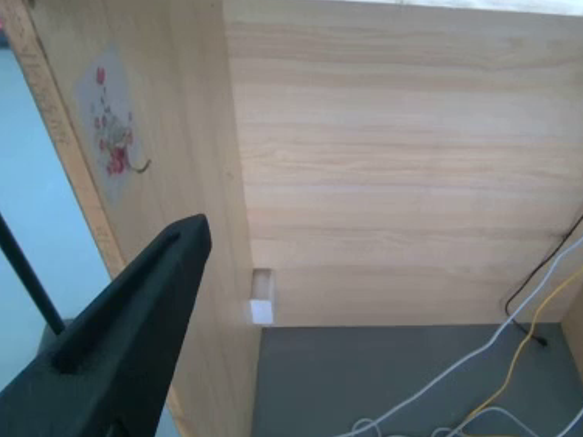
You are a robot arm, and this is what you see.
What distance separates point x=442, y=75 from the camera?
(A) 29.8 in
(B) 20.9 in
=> (A)
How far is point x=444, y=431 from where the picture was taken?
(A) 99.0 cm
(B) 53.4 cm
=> (A)
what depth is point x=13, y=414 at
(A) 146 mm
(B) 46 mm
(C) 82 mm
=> (C)
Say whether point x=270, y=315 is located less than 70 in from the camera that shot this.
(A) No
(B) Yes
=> (B)
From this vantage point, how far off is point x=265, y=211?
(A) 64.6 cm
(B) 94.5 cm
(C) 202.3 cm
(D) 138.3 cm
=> (B)
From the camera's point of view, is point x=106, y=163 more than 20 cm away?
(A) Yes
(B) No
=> (A)
